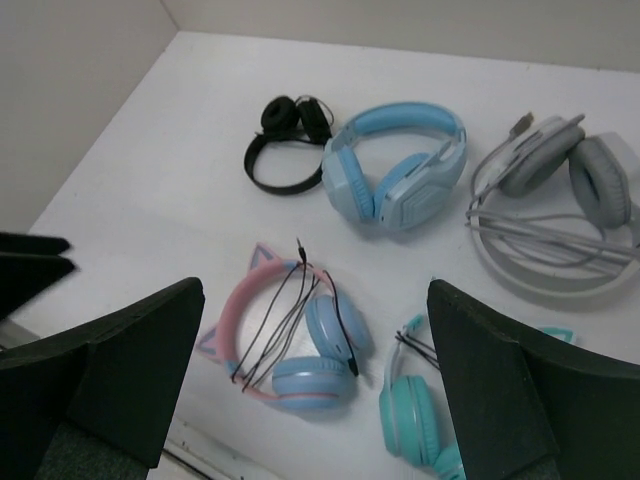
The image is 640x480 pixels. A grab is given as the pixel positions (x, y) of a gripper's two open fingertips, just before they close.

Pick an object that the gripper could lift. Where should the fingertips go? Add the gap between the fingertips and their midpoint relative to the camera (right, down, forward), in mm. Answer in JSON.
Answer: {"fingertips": [[242, 276], [259, 296]], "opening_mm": 44, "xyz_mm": [-111, 70, 562]}

